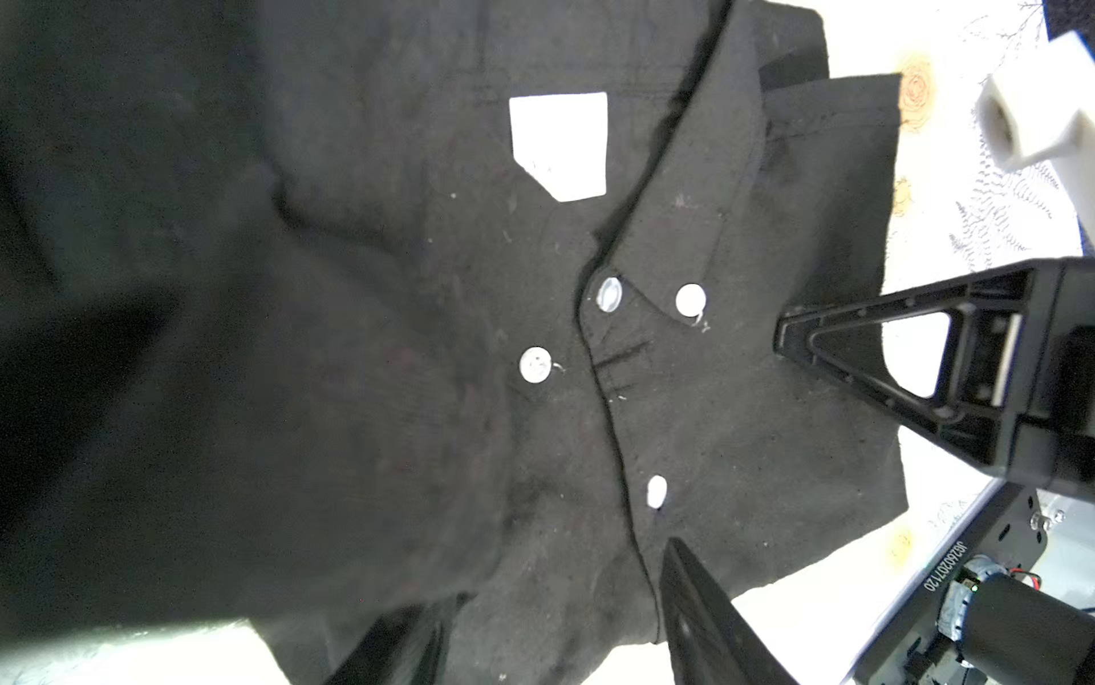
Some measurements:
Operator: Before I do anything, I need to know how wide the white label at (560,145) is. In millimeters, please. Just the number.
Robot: 32
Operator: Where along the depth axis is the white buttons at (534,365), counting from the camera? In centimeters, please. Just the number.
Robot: 13.4
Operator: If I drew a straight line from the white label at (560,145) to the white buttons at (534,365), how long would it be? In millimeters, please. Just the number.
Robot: 69
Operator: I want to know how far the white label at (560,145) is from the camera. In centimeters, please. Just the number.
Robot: 12.6
